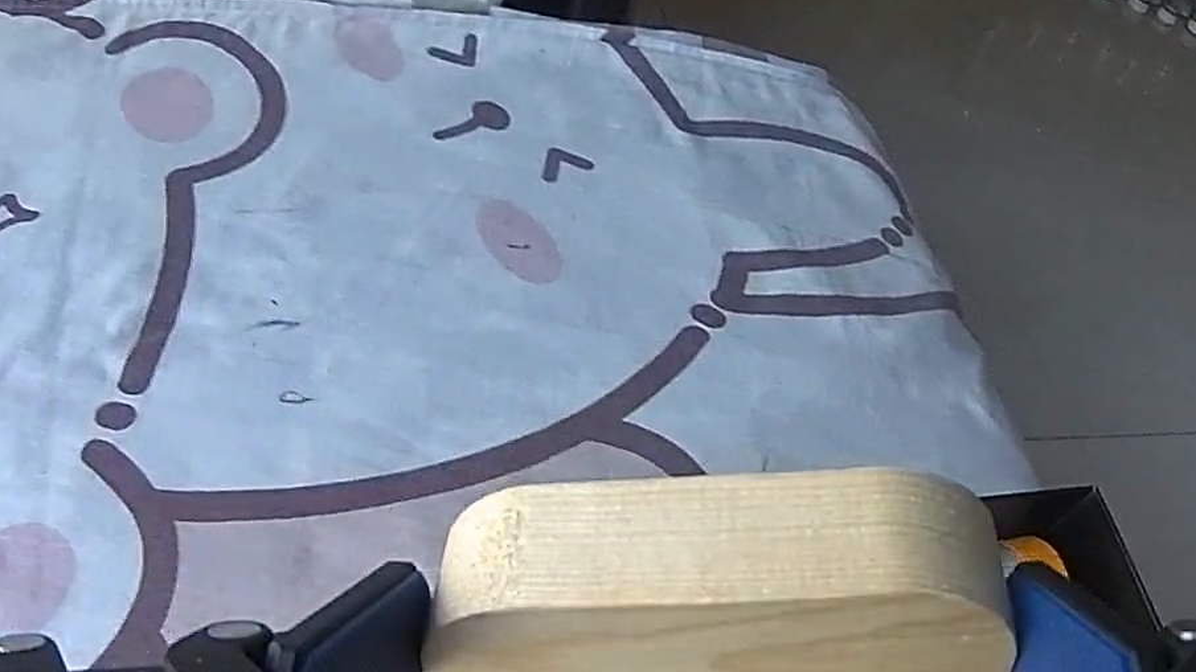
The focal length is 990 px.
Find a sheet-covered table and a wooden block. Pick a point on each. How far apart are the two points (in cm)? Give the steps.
Sheet-covered table: at (256, 240), depth ≈ 35.3 cm
Wooden block: at (719, 610), depth ≈ 12.6 cm
Gap in the image plane ≈ 19.4 cm
Depth gap = 35.3 − 12.6 = 22.7 cm
Total distance = √(gap in the image plane² + depth gap²) = √(19.4² + 22.7²) = 29.9 cm
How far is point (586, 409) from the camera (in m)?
0.353
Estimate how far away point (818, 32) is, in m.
0.948
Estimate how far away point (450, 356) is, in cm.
34.8
